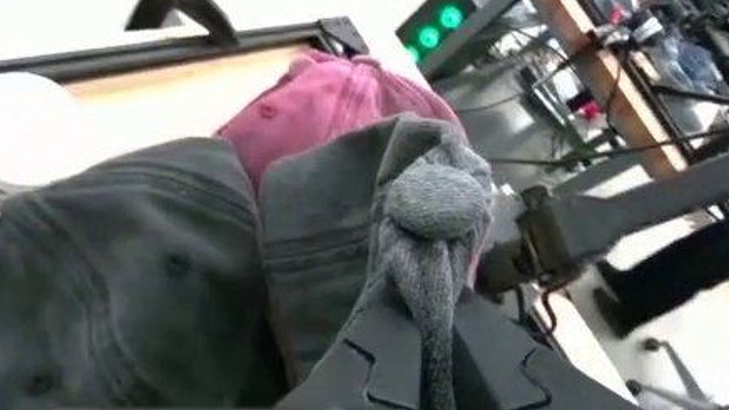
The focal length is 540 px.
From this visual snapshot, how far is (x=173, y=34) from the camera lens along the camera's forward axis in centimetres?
53.0

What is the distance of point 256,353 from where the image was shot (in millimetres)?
199

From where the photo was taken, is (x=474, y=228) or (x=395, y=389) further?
(x=474, y=228)

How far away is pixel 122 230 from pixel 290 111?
0.090 metres

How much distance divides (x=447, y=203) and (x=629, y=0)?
180.8cm

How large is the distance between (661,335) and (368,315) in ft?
10.090

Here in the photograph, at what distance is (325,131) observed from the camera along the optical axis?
23.7cm

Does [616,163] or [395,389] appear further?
[616,163]

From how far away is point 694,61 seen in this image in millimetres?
1851

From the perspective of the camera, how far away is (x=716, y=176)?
1.738 feet

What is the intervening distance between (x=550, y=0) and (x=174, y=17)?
1.180m

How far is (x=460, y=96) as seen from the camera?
7.344ft

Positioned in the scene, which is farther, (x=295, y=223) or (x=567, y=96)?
(x=567, y=96)

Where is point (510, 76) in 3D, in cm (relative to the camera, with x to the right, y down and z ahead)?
(71.2, -62.7, 263.6)

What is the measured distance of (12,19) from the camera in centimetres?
133.7

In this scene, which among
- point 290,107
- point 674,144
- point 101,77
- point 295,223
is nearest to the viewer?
point 295,223

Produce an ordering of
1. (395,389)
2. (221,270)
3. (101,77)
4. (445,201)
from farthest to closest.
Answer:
(101,77)
(221,270)
(445,201)
(395,389)

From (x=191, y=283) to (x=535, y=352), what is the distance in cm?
13.8

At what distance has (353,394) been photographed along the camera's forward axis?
6.1 centimetres

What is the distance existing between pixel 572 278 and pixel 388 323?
576mm

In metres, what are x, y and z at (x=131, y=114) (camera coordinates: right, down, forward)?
(-0.203, -0.078, 0.471)

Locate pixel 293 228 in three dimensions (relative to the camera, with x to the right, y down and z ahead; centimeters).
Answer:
(-2.1, 0.7, 15.7)

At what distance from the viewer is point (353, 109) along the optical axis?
0.250 m
